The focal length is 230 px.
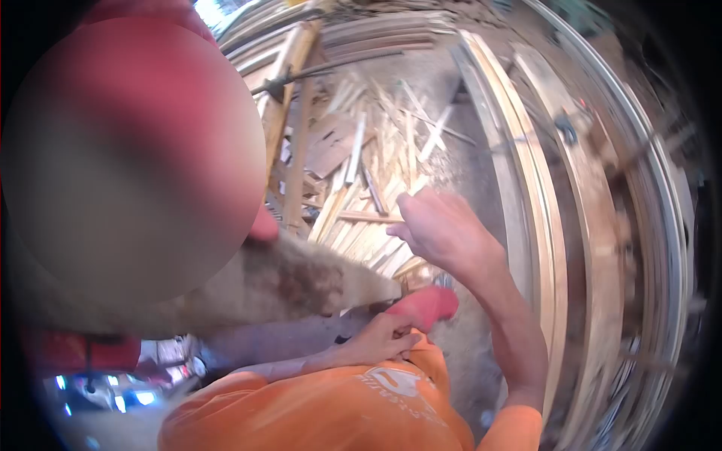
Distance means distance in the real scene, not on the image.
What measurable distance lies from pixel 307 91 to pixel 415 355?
1564mm

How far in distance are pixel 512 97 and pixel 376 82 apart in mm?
1342

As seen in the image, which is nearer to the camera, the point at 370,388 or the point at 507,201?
the point at 370,388

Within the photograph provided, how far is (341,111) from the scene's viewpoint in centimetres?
179.7

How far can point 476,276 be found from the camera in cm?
18.9

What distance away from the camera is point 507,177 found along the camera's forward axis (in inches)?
37.72

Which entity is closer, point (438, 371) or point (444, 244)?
point (444, 244)

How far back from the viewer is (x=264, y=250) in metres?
0.16

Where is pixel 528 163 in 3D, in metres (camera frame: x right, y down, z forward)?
(0.811, -0.368, 0.858)

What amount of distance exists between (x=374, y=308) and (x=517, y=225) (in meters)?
1.00

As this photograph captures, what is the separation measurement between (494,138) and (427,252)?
1.17 metres

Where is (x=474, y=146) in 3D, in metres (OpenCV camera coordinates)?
(0.849, -0.699, 1.489)

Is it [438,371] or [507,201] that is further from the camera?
[507,201]

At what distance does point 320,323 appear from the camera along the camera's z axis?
5.037 ft

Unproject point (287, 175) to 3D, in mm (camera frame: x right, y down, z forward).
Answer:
(-372, -330, 1102)

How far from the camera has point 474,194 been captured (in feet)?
4.70

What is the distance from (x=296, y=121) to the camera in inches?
45.50

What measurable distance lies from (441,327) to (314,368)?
118.8 cm

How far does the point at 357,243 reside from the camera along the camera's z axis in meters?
1.32

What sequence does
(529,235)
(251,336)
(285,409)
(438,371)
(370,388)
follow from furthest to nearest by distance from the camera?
(251,336), (529,235), (438,371), (370,388), (285,409)

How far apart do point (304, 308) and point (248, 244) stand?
9.1 centimetres

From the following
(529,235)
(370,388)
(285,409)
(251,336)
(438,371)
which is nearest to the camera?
(285,409)

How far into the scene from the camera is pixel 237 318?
0.398 feet
